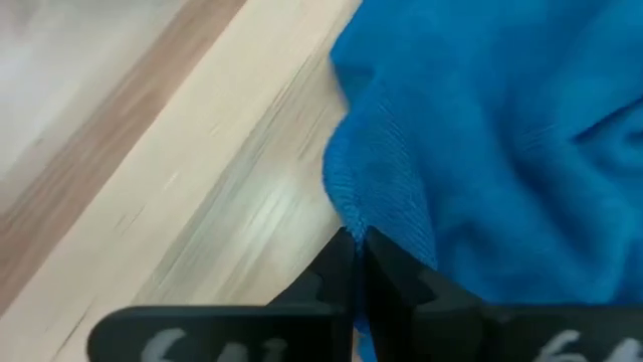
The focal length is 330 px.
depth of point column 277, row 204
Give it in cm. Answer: 14.6
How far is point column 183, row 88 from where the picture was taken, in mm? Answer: 163
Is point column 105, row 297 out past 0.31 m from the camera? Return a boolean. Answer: false
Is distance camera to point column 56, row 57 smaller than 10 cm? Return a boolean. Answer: false
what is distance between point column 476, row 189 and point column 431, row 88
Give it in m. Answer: 0.049
